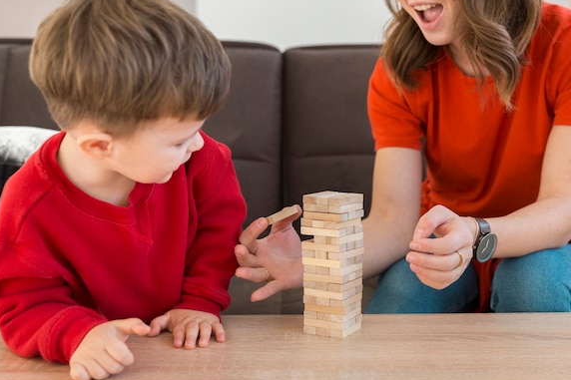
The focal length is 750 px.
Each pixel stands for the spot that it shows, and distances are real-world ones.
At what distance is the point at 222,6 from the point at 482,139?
1503 mm

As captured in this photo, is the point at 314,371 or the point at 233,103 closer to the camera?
the point at 314,371

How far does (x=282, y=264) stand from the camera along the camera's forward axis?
1.17 m

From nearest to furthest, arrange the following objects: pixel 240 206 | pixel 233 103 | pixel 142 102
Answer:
pixel 142 102
pixel 240 206
pixel 233 103

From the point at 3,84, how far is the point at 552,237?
5.20 feet

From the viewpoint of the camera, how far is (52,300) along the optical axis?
3.26ft

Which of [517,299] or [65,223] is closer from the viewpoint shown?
[65,223]

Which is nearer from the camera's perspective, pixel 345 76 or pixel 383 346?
pixel 383 346

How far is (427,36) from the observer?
1.34 metres

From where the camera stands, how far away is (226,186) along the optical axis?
1.18 meters

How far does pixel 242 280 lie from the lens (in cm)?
184

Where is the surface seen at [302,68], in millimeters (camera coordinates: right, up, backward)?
(50, 347, -2141)

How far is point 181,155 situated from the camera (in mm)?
947

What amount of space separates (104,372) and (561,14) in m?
1.02

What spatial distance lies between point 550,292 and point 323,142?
3.13ft

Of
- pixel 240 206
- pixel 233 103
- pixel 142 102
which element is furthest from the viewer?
pixel 233 103

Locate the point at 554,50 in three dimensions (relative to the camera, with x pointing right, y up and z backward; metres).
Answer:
(0.48, 0.25, -1.34)

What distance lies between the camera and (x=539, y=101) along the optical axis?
1.35 meters

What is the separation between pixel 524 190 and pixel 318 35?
4.84ft

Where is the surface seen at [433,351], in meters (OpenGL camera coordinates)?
(0.19, -0.20, -0.96)

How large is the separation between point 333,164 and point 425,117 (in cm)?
60

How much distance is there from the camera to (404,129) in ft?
4.81

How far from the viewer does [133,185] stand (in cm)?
106
